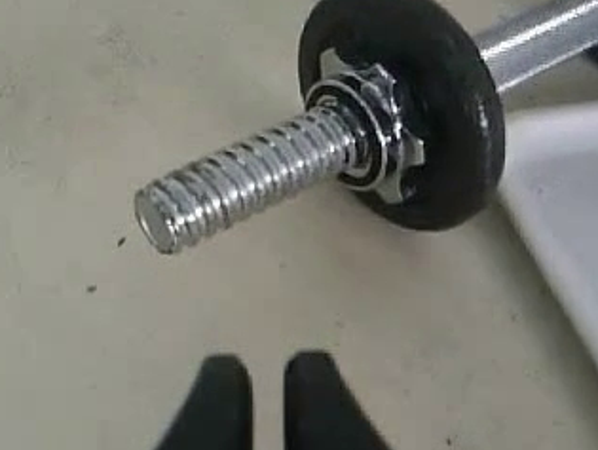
I'd like the distance from the camera to the spot at (574, 162). Answer in meters.
0.378m
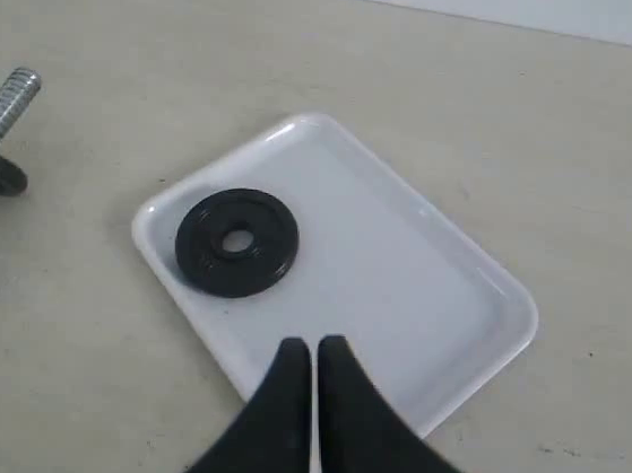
I'd like the distance from the camera to the spot at (309, 216). Answer in meters.
0.436m
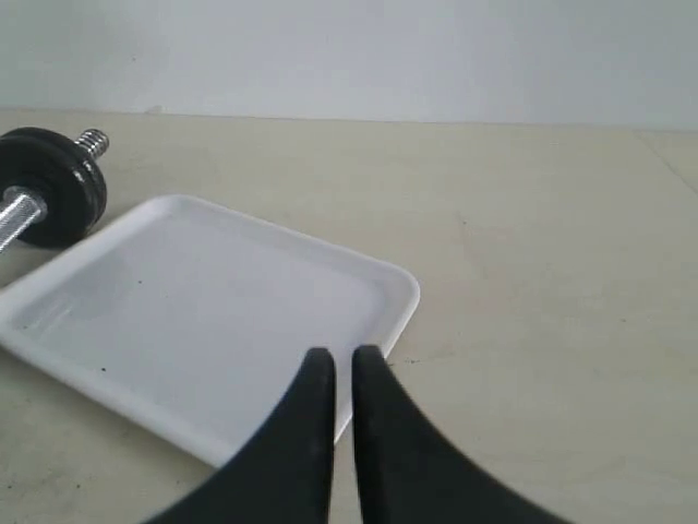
I'd like the distance from the camera to the spot at (369, 70). Answer in meters.
0.623m
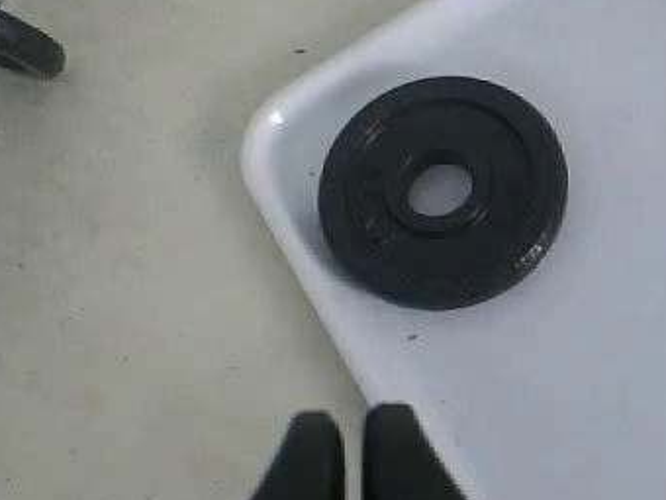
I'd like the distance from the camera to the spot at (116, 214). Answer in meters.
0.404m
